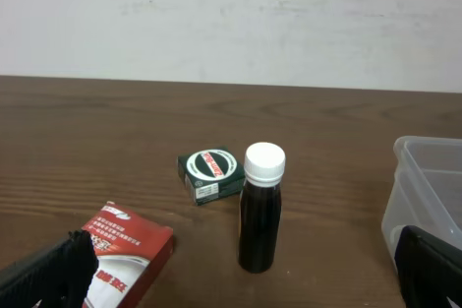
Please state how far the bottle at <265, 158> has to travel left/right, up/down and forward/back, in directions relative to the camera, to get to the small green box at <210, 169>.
left by 5.0 cm, down by 2.2 cm, forward by 12.1 cm

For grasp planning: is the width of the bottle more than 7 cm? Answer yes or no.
no

